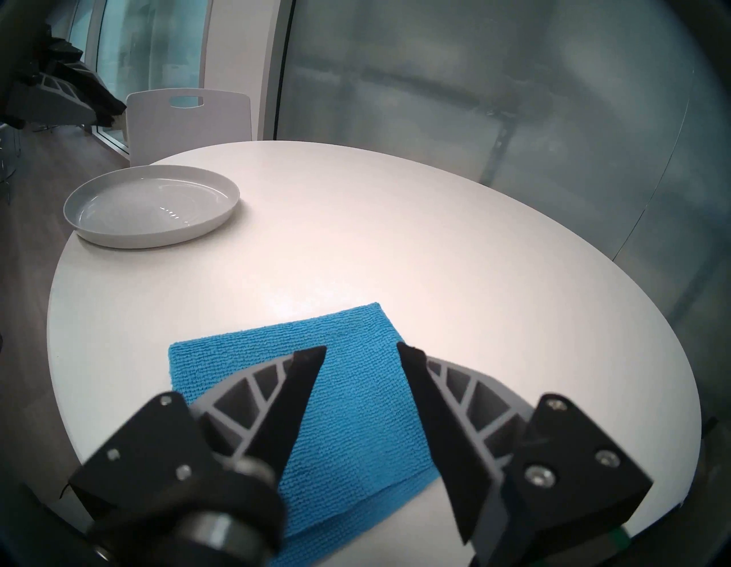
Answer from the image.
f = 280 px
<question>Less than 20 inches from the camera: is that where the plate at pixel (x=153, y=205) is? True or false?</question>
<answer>true</answer>
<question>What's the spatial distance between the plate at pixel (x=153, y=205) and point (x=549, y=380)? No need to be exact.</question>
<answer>17 inches</answer>
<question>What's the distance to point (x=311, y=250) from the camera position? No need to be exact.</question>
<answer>11 inches</answer>
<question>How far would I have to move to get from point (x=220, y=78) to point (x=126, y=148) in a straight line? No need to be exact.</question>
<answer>73 inches</answer>
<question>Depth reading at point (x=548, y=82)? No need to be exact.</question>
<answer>25 inches</answer>
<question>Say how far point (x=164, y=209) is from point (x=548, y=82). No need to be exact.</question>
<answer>37 inches</answer>
